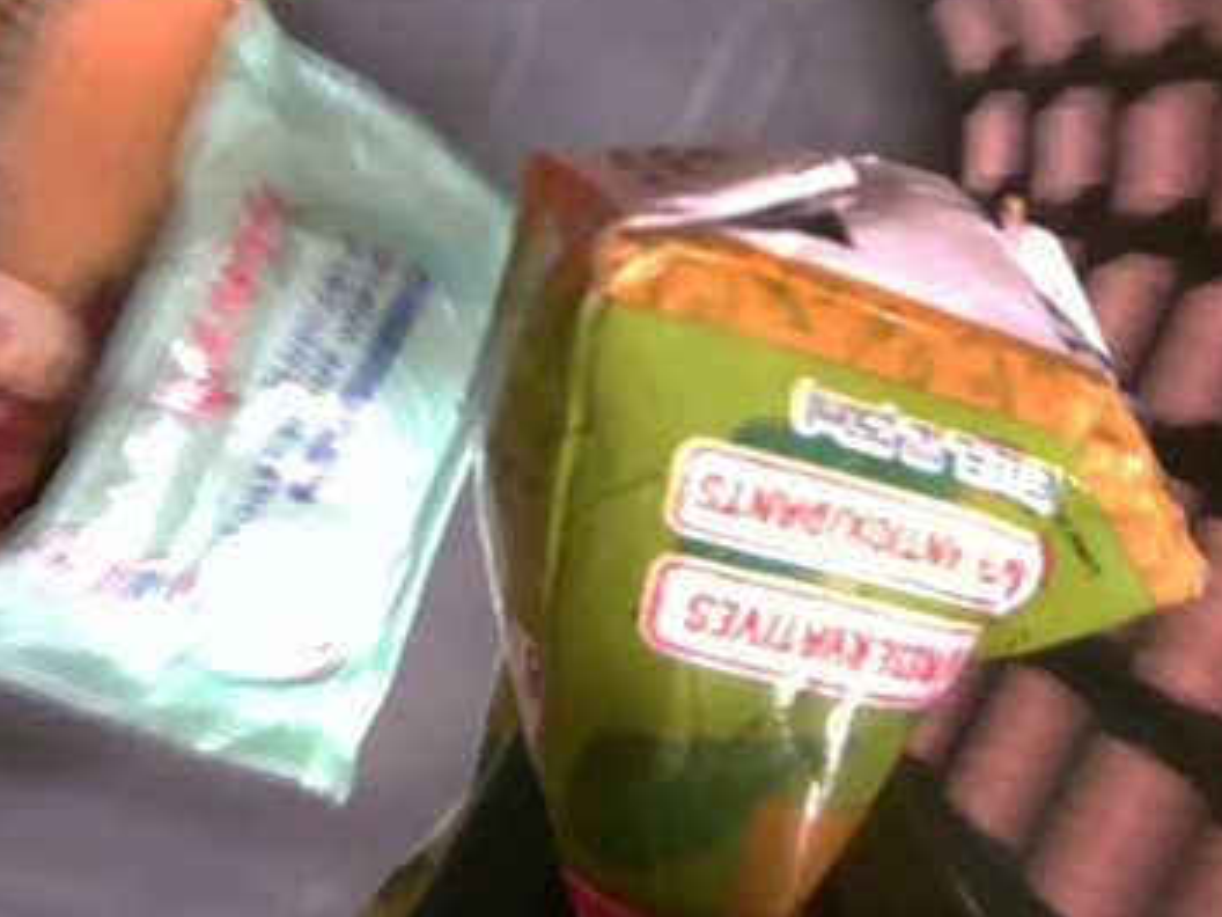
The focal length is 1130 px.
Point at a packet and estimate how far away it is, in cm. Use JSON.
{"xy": [189, 599], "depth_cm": 21.5}
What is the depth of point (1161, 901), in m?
0.147
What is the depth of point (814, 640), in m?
0.065
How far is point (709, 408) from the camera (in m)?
0.064
